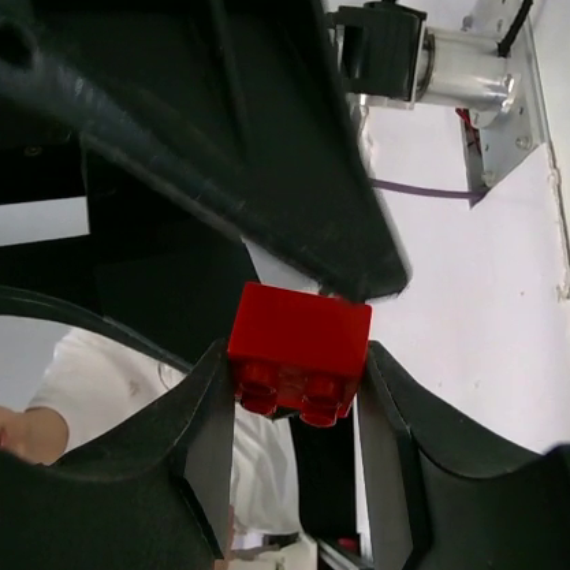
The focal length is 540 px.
1. Estimate depth: the red lego seen at <297, 343>.
Approximately 125mm.
2. Could you tell me the width of the red lego seen at <297, 343>?
32mm or so.
